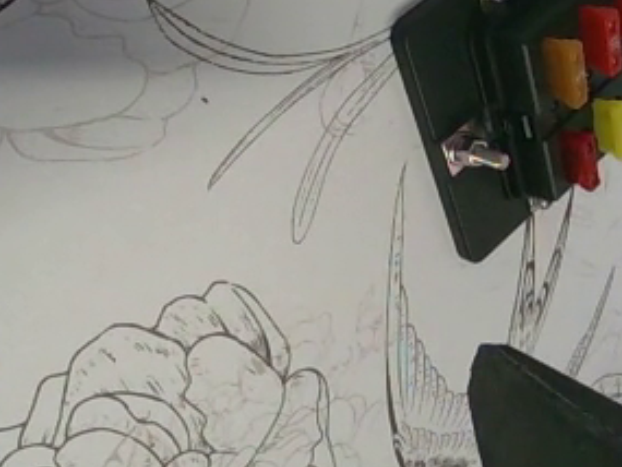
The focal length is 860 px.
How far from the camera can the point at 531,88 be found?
0.231 meters

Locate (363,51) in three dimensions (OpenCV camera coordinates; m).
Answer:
(0.013, -0.045, 0.217)

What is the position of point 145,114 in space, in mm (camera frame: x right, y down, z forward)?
(-36, -26, 184)

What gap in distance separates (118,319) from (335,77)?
8.0cm

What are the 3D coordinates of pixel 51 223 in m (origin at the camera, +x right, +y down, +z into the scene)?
(-0.056, -0.002, 0.179)

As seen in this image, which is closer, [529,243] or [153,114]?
[153,114]

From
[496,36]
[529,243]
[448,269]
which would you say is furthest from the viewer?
[529,243]

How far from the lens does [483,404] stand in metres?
0.145

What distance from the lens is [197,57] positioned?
7.38 inches

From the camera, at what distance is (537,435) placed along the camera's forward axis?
11.9 centimetres

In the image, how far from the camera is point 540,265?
30.1 cm

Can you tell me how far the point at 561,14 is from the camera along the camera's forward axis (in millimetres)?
228

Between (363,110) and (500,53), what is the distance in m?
0.040

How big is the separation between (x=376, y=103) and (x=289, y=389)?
3.28 inches

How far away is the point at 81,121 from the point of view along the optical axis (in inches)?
6.90

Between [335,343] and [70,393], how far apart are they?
82mm

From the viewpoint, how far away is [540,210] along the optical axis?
0.949 feet

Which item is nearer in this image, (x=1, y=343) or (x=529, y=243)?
(x=1, y=343)

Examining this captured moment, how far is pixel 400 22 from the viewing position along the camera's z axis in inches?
8.66

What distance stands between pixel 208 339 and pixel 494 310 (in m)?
0.115

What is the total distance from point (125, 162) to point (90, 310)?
0.035 metres

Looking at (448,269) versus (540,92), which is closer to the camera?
(540,92)

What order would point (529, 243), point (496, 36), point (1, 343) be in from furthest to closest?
1. point (529, 243)
2. point (496, 36)
3. point (1, 343)
